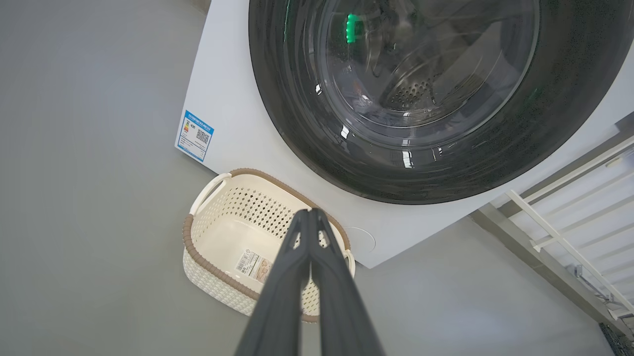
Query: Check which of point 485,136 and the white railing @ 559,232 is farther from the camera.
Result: The farther one is the white railing @ 559,232.
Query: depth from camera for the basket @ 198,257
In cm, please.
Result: The camera is 32.6 centimetres from the basket @ 198,257.
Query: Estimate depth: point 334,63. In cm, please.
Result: Depth: 37.8 centimetres.
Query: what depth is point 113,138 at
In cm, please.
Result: Maybe 49.7 centimetres.
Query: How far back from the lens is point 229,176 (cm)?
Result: Maybe 42.6 centimetres.
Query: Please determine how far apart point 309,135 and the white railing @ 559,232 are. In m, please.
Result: Just about 1.823 metres.
